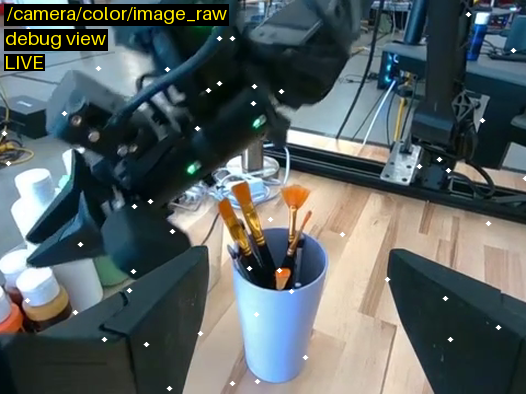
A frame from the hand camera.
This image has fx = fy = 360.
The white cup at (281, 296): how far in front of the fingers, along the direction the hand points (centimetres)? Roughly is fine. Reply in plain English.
Counting only the direction the gripper points, the white cup at (281, 296) is ahead of the jaw tips by 12 cm.

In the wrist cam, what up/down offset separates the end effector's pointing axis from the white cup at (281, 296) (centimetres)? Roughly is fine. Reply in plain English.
In the wrist camera image, the vertical offset of the white cup at (281, 296) from the gripper's pointing line is 10 cm down.

